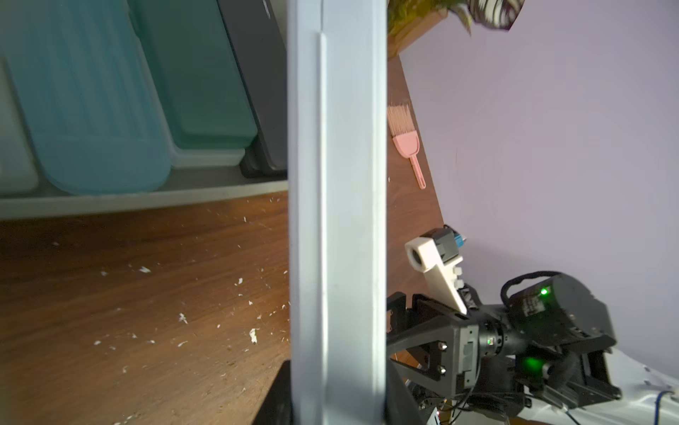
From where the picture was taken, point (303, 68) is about 6 cm away.
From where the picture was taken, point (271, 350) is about 26 cm away.
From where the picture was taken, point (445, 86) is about 65 cm away.
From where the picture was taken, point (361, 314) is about 7 cm away.
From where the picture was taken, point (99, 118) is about 18 cm away.
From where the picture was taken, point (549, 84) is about 52 cm away.
